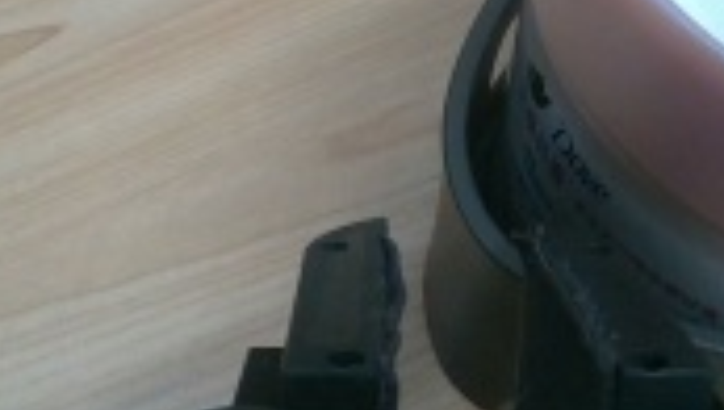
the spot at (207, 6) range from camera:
19cm
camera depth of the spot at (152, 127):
17cm
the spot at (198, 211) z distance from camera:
16cm
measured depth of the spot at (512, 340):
11cm
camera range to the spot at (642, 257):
9cm
